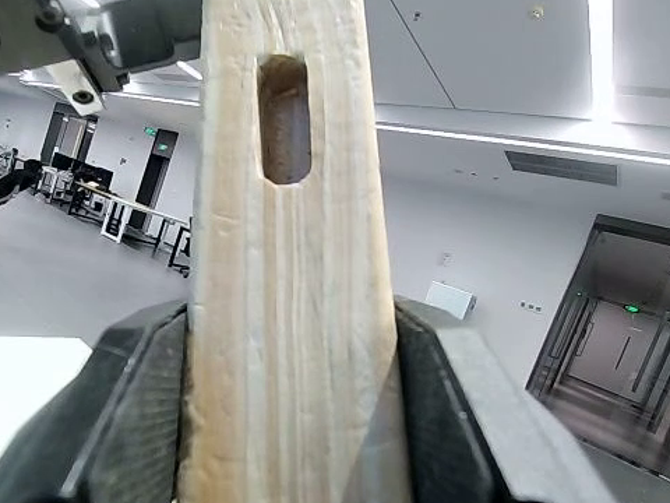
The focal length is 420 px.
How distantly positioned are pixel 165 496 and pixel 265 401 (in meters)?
0.024

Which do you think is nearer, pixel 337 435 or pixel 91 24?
pixel 337 435

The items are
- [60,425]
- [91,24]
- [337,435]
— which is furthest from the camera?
[91,24]

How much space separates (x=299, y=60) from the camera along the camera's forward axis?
10.3 cm

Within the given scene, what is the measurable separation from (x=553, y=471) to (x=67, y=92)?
218 mm

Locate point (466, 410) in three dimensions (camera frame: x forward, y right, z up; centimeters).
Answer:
(6.0, 1.8, -2.2)

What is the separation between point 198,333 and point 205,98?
0.054 m

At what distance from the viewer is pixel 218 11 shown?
0.105m

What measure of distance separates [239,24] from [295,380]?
0.085 m

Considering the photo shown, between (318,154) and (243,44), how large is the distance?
0.112ft

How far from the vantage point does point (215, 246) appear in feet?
0.287

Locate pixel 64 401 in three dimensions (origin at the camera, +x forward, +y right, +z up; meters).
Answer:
(0.057, -0.039, -0.022)

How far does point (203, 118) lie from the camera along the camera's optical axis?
98 millimetres

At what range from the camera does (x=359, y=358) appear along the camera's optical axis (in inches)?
3.16

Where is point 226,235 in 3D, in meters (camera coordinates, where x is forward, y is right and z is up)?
(0.088, -0.023, 0.003)

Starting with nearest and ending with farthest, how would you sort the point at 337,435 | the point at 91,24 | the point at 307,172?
the point at 337,435, the point at 307,172, the point at 91,24

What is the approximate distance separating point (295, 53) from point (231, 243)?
49 mm

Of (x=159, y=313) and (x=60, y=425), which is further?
(x=159, y=313)

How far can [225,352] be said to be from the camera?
0.263 feet

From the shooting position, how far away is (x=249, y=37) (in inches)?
4.08

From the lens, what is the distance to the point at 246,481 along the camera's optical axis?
71 millimetres

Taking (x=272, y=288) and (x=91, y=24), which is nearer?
(x=272, y=288)

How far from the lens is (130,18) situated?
176 mm
